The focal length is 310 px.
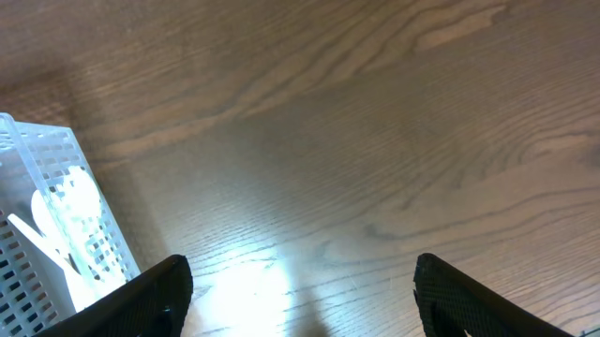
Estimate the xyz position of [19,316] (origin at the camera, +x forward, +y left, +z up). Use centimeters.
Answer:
(32.1, 29.5, -15.9)

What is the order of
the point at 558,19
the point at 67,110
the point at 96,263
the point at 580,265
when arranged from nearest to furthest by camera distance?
1. the point at 96,263
2. the point at 67,110
3. the point at 558,19
4. the point at 580,265

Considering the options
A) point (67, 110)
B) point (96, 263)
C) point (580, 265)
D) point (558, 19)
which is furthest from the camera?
point (580, 265)

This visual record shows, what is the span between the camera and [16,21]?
0.328 meters

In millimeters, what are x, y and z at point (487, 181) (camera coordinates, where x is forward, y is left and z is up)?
(390, -246, -18)

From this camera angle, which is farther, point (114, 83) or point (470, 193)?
point (470, 193)

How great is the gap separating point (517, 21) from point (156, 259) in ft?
1.741

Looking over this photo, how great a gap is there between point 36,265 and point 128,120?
0.662 ft

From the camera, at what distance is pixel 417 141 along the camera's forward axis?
377mm

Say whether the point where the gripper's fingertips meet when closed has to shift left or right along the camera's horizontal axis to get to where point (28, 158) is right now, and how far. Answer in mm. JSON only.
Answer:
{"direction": "left", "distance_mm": 232}

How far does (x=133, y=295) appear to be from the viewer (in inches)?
2.59

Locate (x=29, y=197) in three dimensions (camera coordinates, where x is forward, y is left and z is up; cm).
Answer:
(34.7, 30.9, -3.5)

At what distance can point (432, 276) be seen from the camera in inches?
3.26

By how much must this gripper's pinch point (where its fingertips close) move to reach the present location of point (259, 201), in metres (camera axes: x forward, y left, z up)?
(0.278, 0.046, -0.008)

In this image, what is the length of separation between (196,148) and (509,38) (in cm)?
40.2

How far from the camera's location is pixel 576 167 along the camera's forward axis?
0.396 m

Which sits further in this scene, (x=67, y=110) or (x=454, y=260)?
(x=454, y=260)

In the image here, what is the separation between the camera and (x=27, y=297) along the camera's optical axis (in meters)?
0.335

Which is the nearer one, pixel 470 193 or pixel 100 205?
pixel 100 205

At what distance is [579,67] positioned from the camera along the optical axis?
379 millimetres

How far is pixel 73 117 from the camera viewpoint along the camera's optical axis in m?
0.345

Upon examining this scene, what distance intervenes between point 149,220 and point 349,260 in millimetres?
253

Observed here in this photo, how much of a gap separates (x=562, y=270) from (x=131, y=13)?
63.6 centimetres

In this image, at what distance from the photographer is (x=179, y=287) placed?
8.8 centimetres

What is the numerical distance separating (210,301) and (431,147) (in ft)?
1.118

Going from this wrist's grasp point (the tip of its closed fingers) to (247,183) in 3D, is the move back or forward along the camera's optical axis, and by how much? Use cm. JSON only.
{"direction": "forward", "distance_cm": 27.4}

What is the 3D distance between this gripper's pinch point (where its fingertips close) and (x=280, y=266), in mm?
306
